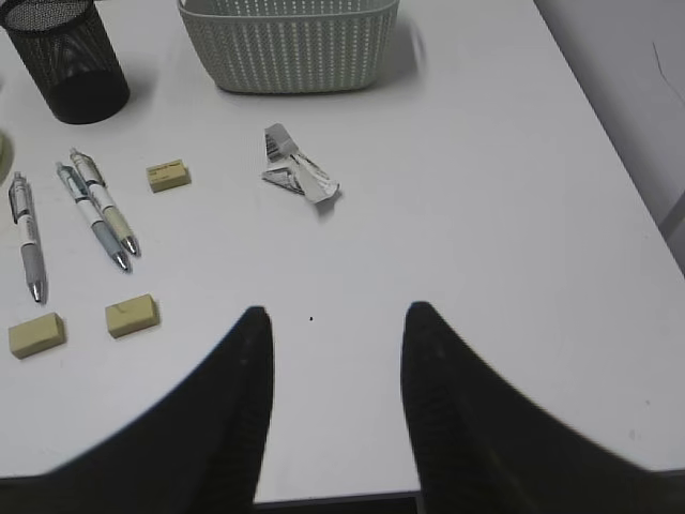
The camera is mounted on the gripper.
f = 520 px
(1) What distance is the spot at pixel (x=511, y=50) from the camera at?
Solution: 55.3 cm.
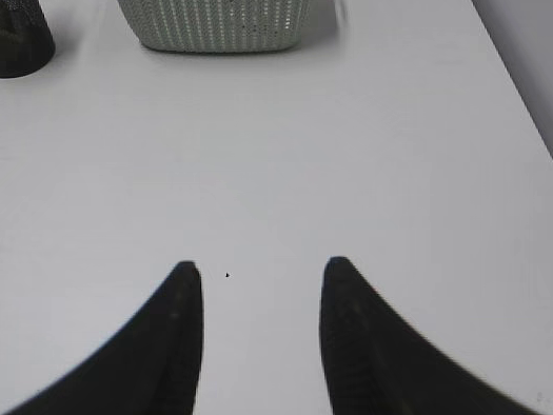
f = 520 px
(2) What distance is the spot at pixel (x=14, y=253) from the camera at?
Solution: 38.0 cm.
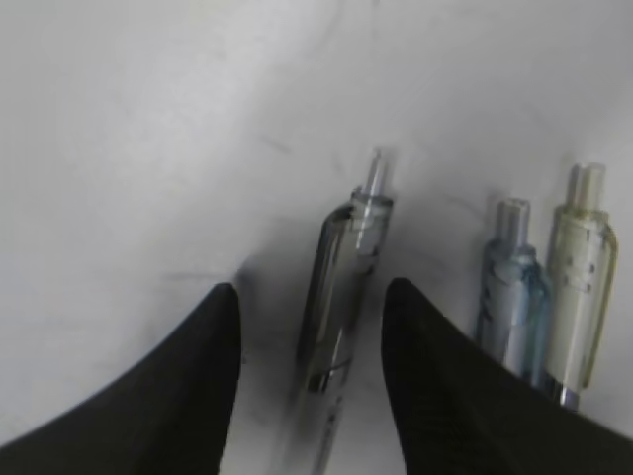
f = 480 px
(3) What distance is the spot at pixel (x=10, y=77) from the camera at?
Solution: 11.2 cm.
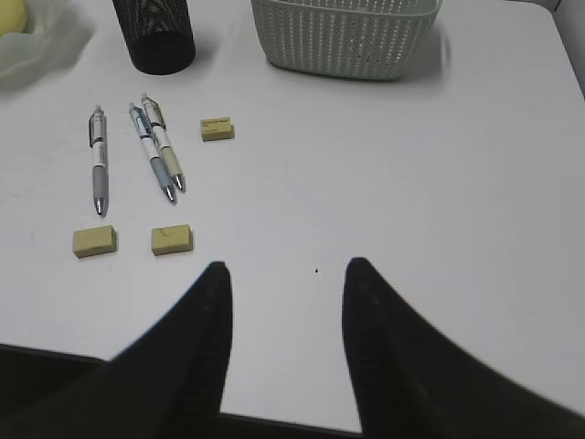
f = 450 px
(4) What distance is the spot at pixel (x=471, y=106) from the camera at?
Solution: 48.7 cm.
